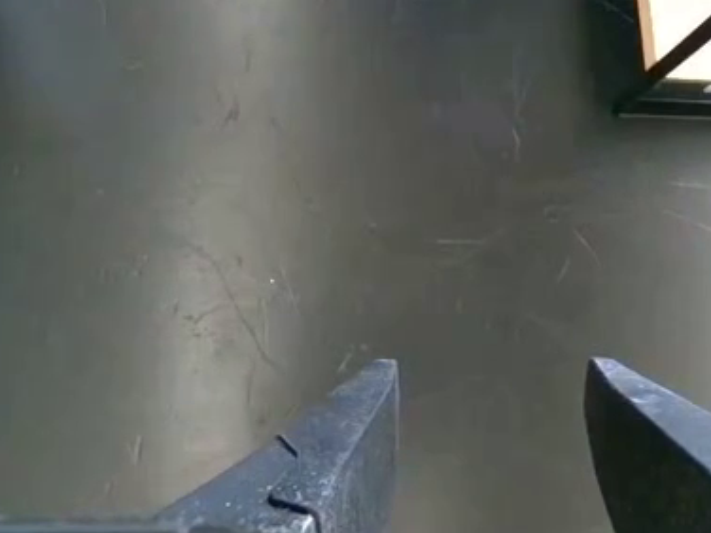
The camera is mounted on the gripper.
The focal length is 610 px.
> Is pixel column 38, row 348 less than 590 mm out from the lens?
Yep
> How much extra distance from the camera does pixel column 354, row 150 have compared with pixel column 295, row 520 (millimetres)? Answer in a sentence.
Subtracting the depth of pixel column 295, row 520 from that of pixel column 354, row 150 gives 287 mm.
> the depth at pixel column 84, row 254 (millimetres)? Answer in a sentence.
The range from the camera to pixel column 84, row 254 is 321 mm.
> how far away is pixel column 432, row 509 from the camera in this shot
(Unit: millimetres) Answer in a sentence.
Pixel column 432, row 509 sits 304 mm from the camera.
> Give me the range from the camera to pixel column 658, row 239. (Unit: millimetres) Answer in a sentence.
Pixel column 658, row 239 appears at a camera distance of 345 mm.
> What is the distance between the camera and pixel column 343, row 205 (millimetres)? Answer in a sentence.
Pixel column 343, row 205 sits 336 mm from the camera.
